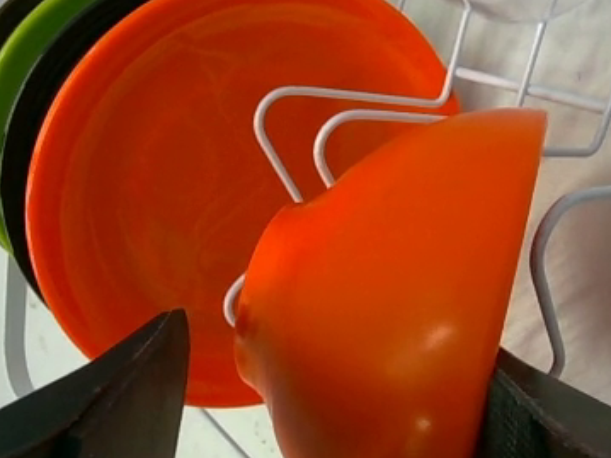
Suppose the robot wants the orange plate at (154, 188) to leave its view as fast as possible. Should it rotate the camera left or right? right
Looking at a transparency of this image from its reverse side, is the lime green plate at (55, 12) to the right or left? right
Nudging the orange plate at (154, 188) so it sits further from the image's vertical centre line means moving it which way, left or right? left
